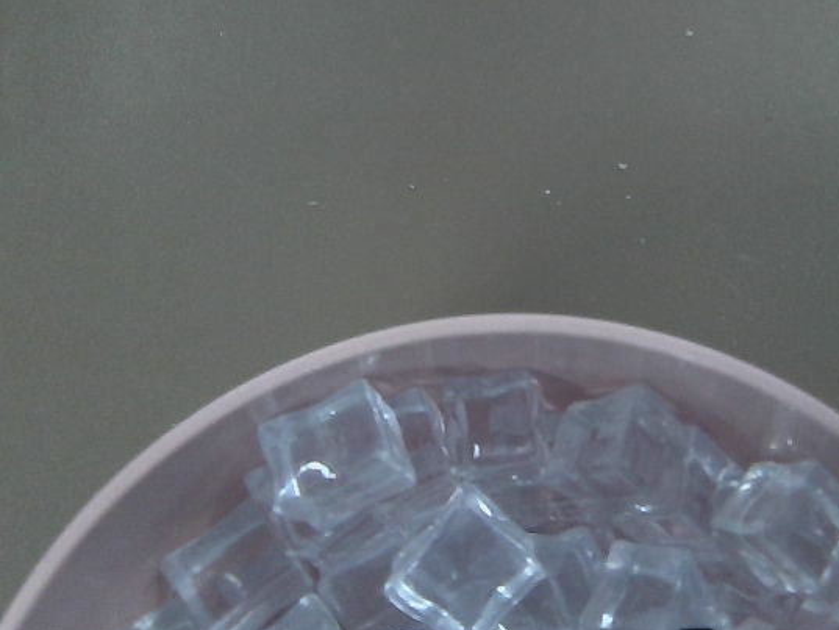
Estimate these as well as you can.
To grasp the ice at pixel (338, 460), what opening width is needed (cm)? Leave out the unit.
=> 2.7
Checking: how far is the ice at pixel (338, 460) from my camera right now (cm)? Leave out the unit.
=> 14.8
